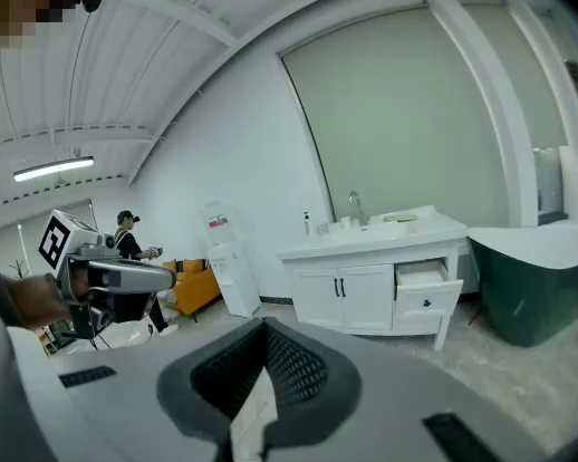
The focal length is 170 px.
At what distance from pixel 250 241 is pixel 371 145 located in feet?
4.745

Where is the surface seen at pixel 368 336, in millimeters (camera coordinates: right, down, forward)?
(565, 712, 1002)

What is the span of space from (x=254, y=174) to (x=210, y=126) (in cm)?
88.2

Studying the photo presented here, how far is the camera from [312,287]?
1.036 m

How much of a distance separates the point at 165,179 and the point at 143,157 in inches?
33.01

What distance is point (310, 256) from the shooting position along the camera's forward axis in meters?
0.951

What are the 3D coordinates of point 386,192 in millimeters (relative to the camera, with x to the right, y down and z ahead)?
(787, -310, 1272)

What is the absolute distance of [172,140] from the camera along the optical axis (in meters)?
2.003

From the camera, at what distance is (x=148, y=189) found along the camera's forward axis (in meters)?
2.634

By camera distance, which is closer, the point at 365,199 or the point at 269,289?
the point at 365,199

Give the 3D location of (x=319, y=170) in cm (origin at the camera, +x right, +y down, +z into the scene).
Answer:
(26.8, -52.0, 140.9)

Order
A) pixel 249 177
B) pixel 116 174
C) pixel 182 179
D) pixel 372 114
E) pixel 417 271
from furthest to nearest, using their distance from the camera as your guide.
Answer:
pixel 116 174 > pixel 182 179 > pixel 249 177 > pixel 372 114 > pixel 417 271

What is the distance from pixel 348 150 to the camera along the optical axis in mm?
1310

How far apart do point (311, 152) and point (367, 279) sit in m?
1.036

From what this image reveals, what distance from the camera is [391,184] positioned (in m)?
1.243

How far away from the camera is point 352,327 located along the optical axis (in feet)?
3.233

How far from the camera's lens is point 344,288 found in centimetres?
95.2

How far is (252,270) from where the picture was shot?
1867mm

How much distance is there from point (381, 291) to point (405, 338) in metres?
0.451

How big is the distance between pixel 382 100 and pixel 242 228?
1753 millimetres

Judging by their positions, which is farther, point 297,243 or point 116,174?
point 116,174

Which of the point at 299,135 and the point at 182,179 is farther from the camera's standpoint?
the point at 182,179

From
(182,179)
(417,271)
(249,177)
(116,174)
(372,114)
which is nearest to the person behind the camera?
(417,271)
